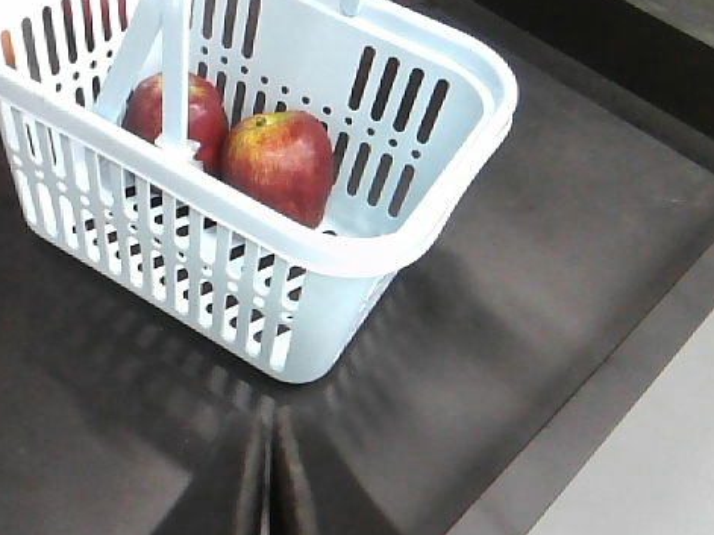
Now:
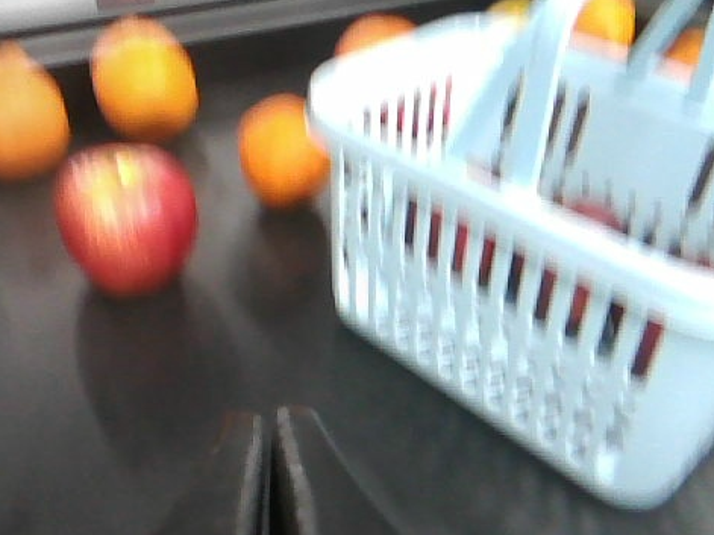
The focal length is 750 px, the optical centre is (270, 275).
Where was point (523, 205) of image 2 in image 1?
[178, 163]
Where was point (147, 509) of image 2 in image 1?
out of view
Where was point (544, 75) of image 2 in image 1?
[177, 39]
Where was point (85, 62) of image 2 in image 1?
out of view
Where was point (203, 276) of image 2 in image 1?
out of view
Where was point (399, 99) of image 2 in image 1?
out of view
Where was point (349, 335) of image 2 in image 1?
[50, 248]
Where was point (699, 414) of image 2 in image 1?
[341, 318]
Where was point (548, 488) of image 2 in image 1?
[236, 378]
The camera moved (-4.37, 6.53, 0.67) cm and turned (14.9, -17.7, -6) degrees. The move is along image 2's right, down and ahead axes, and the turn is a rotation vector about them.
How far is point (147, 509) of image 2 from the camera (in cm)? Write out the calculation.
In image 1: out of view, so can't triangulate
Depth ~ 38.0 cm
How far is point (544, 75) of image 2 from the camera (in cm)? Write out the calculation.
In image 1: (177, 39)
Lens distortion: small
With the camera's turn undone = (177, 39) rotated by (-14.9, 17.7, 6) degrees = (425, 245)
Parallax in y = 245 - 75 = 170 px
Pixels from centre = 245 - 275 = -30 px
Depth = (focal length * move down - pixels from centre * move ahead) / parallax = (750 * 6.53 - (-30) * 0.67) / 170 = (4897.5 - (-20.1)) / 170 = 4917.6 / 170 = 28.9 cm
